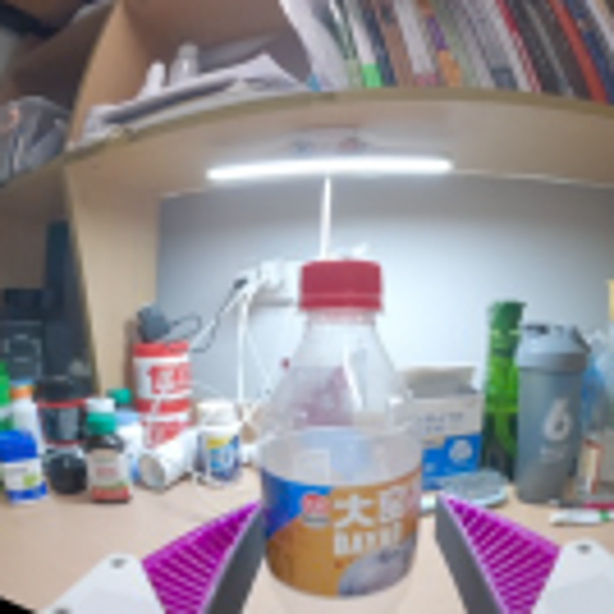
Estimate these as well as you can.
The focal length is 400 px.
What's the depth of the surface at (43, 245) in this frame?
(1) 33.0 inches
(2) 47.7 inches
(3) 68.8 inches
(1) 33.0 inches
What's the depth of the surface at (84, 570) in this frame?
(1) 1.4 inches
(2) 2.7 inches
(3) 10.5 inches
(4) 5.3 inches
(3) 10.5 inches
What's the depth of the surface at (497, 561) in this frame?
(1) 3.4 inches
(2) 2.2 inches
(1) 3.4 inches
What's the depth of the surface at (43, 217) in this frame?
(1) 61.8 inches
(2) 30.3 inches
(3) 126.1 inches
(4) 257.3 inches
(2) 30.3 inches
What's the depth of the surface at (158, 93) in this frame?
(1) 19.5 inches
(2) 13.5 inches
(2) 13.5 inches
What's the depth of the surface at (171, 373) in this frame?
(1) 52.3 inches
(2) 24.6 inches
(2) 24.6 inches
